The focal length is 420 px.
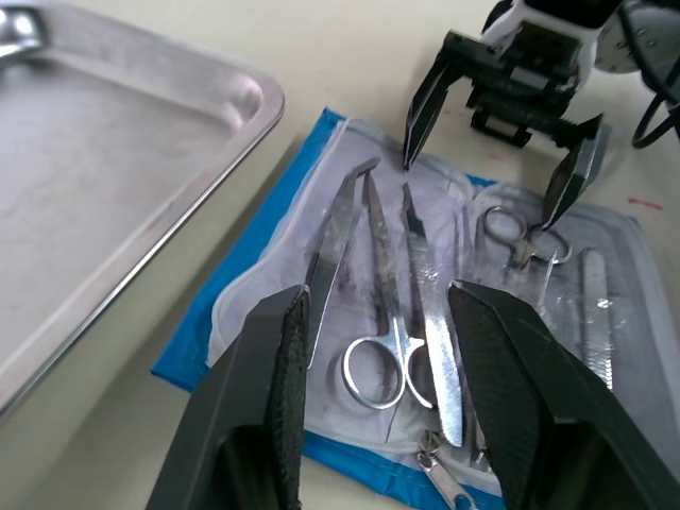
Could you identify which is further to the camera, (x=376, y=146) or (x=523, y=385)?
(x=376, y=146)

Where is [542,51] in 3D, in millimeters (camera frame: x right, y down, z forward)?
(109, -110, 224)

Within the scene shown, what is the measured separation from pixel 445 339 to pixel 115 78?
0.25m

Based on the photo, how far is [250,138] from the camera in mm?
194

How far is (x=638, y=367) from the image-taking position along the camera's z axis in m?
0.17

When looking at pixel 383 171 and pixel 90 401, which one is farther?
pixel 383 171

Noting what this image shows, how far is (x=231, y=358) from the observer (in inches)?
2.69

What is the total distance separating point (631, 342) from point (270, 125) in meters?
0.19

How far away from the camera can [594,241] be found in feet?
0.70

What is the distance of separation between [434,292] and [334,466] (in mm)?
79

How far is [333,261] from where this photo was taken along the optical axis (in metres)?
0.18

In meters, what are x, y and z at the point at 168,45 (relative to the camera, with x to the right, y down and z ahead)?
(-0.100, -0.121, 0.238)

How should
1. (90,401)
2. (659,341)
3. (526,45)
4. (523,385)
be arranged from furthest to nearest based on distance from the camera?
(526,45) → (659,341) → (90,401) → (523,385)

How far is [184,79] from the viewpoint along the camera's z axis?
0.24 metres

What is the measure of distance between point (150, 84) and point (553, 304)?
0.25 m

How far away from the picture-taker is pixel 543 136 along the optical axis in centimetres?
27.2

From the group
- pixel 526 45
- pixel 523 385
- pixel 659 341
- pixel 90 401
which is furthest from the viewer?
pixel 526 45

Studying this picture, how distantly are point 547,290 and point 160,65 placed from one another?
0.24 metres

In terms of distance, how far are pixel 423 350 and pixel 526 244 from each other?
0.08 metres

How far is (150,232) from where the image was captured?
150 mm

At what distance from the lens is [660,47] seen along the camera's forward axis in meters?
0.24

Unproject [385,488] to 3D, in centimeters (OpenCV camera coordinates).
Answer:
(1.4, 7.2, 12.9)

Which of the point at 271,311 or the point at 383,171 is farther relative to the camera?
the point at 383,171
